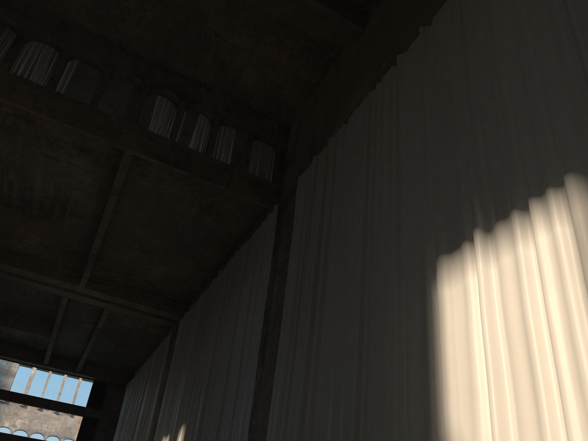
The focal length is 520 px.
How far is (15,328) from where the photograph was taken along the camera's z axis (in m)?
20.0

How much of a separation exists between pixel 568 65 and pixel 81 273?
50.6 ft

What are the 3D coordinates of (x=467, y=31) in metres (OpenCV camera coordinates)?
(2.26, -2.42, 7.14)

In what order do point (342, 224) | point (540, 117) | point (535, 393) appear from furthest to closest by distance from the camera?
point (342, 224) → point (540, 117) → point (535, 393)

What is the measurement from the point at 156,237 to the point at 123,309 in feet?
13.9

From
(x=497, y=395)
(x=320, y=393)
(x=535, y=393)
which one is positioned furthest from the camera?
(x=320, y=393)

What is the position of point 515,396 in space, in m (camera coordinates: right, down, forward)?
(1.83, 1.45, 4.13)

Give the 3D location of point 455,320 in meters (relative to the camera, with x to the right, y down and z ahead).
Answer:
(1.63, 1.00, 5.14)

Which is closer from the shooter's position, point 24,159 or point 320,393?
point 320,393

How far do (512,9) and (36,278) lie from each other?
15321 millimetres

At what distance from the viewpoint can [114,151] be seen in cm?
1220

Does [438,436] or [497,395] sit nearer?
[497,395]

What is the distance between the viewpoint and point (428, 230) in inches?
243

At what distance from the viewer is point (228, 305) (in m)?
12.9

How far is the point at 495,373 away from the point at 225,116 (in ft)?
33.3

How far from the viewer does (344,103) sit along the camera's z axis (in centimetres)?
1090

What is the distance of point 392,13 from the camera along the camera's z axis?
1024cm

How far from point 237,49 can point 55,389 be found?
45.8 meters

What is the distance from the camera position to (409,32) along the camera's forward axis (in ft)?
30.2

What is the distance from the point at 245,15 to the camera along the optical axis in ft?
38.5

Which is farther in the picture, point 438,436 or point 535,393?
point 438,436

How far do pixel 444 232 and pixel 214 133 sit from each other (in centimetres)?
798

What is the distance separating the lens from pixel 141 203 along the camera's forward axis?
1367cm
